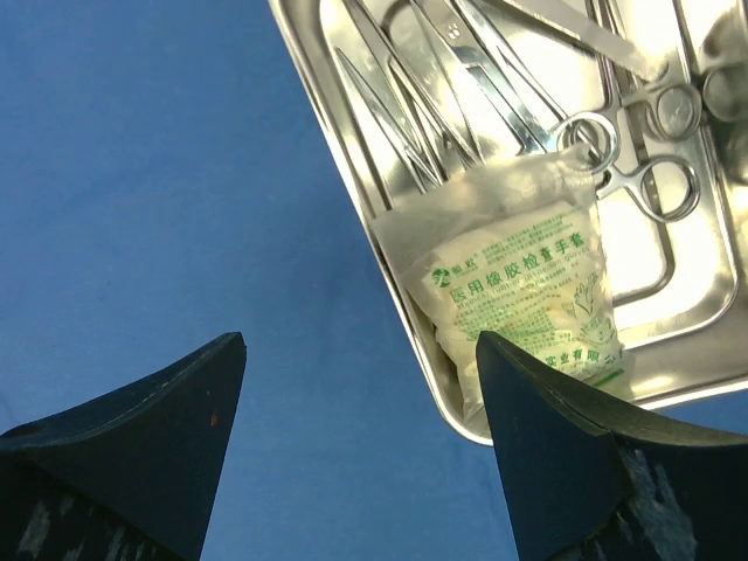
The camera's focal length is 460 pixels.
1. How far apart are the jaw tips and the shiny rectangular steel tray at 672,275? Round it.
17 centimeters
